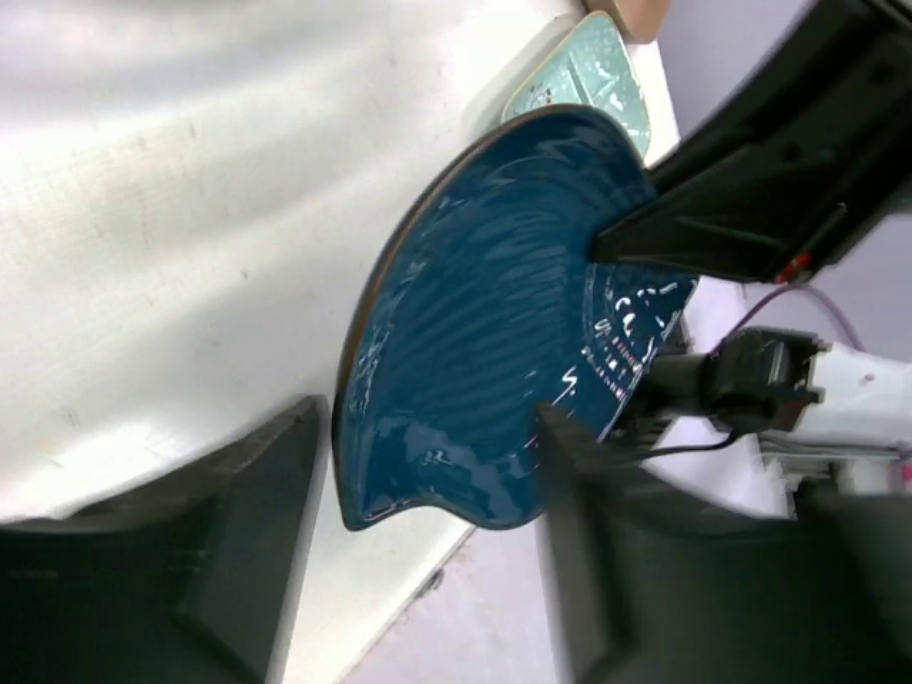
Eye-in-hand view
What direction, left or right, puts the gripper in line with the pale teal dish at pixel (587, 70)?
right
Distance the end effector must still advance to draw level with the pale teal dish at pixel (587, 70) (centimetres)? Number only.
40.1
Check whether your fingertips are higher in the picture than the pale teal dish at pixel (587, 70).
no
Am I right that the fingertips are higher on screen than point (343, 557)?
yes
